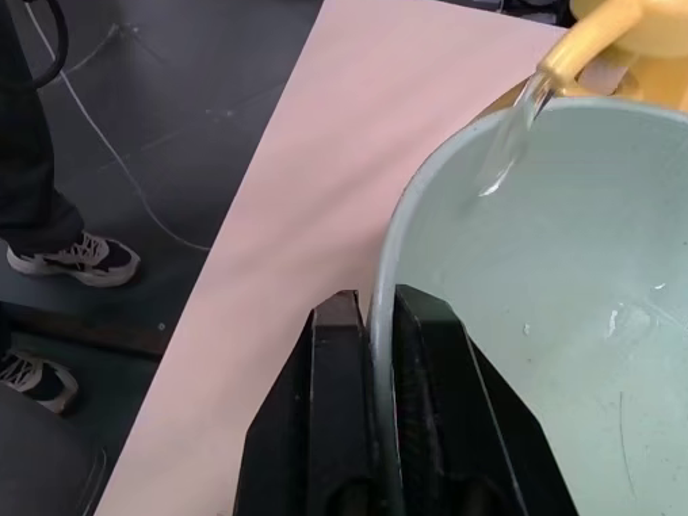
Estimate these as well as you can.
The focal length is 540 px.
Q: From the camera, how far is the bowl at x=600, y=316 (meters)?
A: Its depth is about 0.142m.
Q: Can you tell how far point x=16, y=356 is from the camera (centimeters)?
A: 89.8cm.
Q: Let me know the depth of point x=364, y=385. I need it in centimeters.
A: The camera is 6.8cm from point x=364, y=385.
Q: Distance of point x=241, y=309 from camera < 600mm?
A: yes
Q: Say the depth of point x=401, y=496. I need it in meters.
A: About 0.070m.
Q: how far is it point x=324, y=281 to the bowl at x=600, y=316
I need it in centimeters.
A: Looks like 17.5cm.
